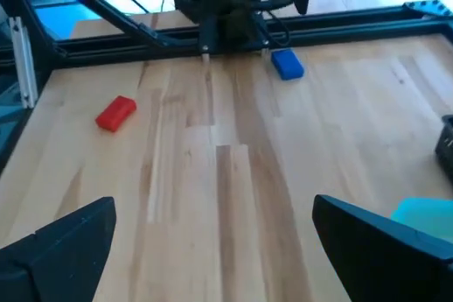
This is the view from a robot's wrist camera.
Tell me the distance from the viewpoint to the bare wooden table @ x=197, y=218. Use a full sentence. The bare wooden table @ x=197, y=218 sits 33.9 centimetres from the camera.
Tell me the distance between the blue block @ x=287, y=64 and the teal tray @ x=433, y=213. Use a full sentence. Between the blue block @ x=287, y=64 and the teal tray @ x=433, y=213, the distance is 30.0 centimetres.
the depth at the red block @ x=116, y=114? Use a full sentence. The red block @ x=116, y=114 appears at a camera distance of 43.9 centimetres.
